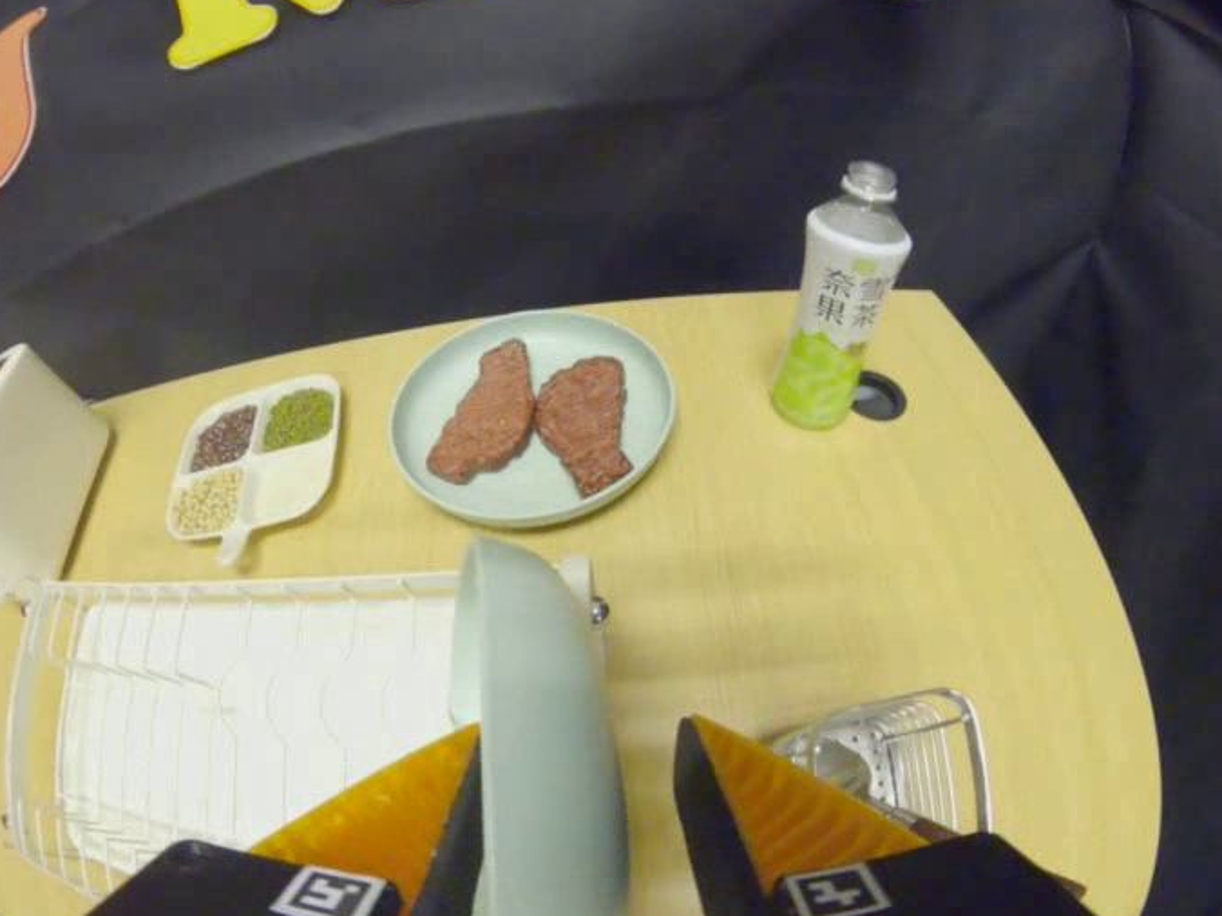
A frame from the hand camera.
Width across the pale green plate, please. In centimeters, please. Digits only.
20.9
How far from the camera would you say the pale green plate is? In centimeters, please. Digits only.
38.2
